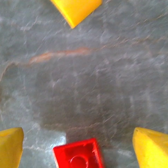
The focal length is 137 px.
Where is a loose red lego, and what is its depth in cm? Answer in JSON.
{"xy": [78, 155], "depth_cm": 10.0}
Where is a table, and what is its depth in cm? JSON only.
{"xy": [104, 87], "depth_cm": 11.5}
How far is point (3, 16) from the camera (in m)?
0.126
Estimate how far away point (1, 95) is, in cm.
12.8
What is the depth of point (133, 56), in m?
0.111
